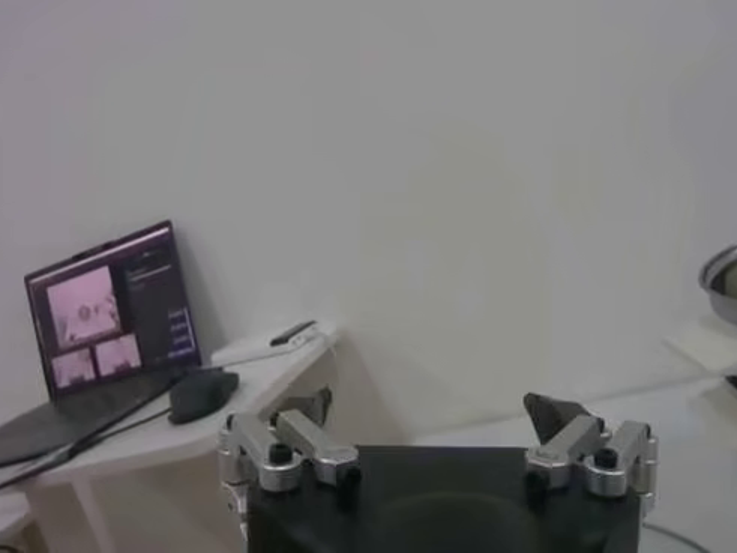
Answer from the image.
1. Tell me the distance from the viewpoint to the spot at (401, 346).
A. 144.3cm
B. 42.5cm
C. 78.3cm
C
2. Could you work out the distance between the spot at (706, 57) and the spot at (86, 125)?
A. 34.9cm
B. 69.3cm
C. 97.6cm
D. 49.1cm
C
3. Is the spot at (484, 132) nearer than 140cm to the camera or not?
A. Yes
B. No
A
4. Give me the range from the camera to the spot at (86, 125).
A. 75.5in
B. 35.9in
B
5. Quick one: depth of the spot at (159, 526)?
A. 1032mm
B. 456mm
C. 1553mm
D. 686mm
A
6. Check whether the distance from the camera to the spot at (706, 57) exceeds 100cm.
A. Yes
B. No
B
